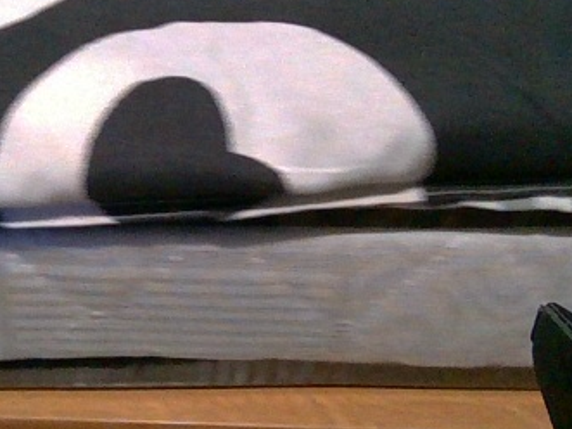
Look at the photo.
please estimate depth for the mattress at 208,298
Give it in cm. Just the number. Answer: 20.6
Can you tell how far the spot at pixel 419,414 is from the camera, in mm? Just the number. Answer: 221
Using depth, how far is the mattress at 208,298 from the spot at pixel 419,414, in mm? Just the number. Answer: 75
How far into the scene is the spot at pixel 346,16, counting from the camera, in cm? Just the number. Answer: 21.1
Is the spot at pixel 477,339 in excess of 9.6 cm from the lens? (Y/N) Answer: Y.
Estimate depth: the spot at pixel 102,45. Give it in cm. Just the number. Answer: 19.6
